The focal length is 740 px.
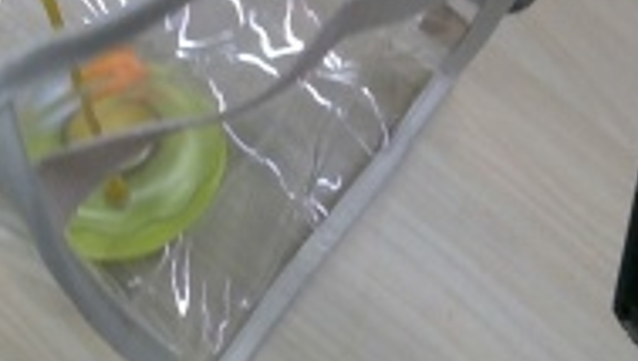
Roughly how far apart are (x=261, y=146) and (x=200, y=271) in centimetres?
6.4

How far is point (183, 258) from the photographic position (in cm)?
31.7

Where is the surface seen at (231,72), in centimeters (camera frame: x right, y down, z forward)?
(-4.2, -5.1, 34.5)

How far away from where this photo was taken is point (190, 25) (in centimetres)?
34.6

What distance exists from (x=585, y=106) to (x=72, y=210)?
0.298 m

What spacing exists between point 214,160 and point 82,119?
62 mm

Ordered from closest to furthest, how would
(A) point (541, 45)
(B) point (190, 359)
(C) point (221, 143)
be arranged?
(B) point (190, 359), (C) point (221, 143), (A) point (541, 45)

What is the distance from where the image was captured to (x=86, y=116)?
0.304m

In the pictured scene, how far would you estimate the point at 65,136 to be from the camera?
0.312 m

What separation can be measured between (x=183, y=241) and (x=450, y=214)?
0.126 m

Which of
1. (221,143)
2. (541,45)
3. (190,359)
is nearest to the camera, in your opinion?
(190,359)

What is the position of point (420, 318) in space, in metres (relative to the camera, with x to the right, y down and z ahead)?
(0.043, 0.061, 0.340)

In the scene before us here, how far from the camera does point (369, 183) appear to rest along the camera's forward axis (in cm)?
34.4

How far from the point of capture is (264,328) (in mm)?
316

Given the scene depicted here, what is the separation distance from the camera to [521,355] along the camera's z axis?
1.142 ft

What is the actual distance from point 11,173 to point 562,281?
28.4cm

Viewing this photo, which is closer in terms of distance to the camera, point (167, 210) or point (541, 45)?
point (167, 210)

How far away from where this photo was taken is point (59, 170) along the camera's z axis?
155mm

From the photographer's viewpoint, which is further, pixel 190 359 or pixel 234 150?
pixel 234 150

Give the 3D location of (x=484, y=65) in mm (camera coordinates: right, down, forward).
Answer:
(81, -58, 384)

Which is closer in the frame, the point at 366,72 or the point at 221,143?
the point at 221,143

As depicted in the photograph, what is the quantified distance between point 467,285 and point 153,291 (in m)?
0.142

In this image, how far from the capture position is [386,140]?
35.4 cm
